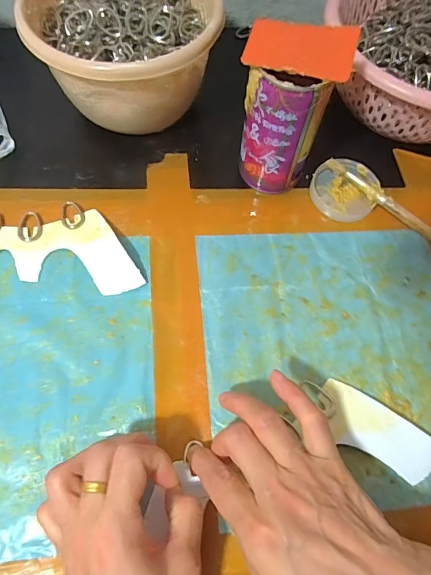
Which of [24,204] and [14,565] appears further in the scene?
[24,204]

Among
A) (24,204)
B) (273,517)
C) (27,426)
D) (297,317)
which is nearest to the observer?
(273,517)

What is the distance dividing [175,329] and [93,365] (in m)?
0.071

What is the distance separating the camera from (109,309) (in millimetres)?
331

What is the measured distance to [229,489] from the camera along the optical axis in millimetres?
234

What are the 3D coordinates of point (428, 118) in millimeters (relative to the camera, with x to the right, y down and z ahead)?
(204, -161, 370)

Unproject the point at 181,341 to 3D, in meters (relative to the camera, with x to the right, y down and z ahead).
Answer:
(-0.028, 0.044, 0.321)

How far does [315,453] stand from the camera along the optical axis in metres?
0.237

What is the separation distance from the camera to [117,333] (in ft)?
1.059

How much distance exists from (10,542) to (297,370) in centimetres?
23.5

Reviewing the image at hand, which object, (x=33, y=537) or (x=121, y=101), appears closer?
(x=33, y=537)

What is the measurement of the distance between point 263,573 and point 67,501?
4.78 inches

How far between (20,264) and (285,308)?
0.773ft

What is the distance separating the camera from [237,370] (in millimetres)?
315

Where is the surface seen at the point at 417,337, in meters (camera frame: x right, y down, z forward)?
(0.174, 0.043, 0.333)

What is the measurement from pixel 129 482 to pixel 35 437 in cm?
10.6

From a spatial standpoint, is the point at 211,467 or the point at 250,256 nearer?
the point at 211,467

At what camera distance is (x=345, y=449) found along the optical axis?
0.292 meters

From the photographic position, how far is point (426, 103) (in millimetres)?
345

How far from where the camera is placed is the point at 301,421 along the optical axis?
0.803 ft

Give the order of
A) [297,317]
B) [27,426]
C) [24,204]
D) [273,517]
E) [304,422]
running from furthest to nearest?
[24,204], [297,317], [27,426], [304,422], [273,517]

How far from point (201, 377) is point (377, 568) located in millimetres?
164

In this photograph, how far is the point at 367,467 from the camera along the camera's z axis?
288mm
